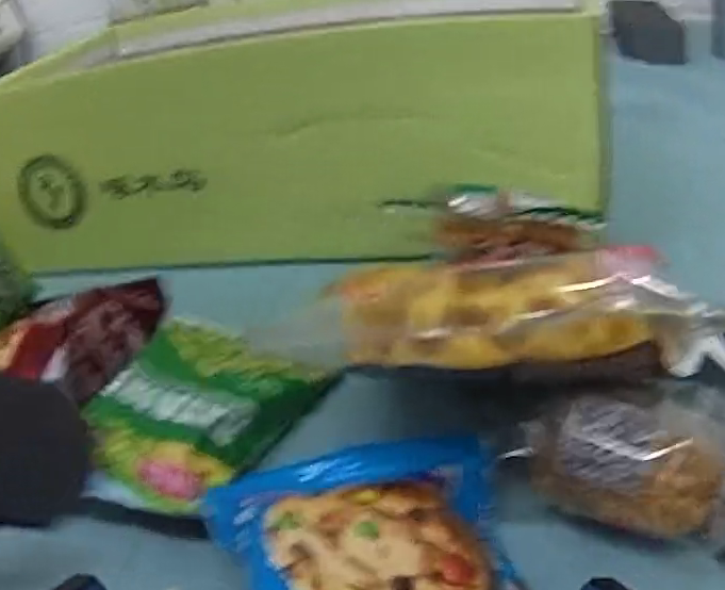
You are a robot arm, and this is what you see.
**Question:** ok so the spot at pixel (203, 587) and the spot at pixel (190, 365), which one is further away from the camera in this shot
1: the spot at pixel (203, 587)
2: the spot at pixel (190, 365)
**Answer:** 2: the spot at pixel (190, 365)

**Question:** How much further from the lens than the spot at pixel (638, 554) is the spot at pixel (672, 121)?
1: 25.9 cm
2: 12.3 cm
**Answer:** 1: 25.9 cm

**Question:** Give me the depth of the spot at pixel (212, 587).
1: 17.6 cm
2: 10.5 cm
**Answer:** 1: 17.6 cm

**Question:** Does the spot at pixel (39, 144) lie farther from the camera than the spot at pixel (656, 2)?
1: Yes
2: No
**Answer:** 2: No

**Question:** Based on this photo, what's the distance between the spot at pixel (203, 587) and the spot at pixel (656, 2)?
1: 93.3 cm
2: 65.4 cm
3: 45.8 cm
**Answer:** 2: 65.4 cm

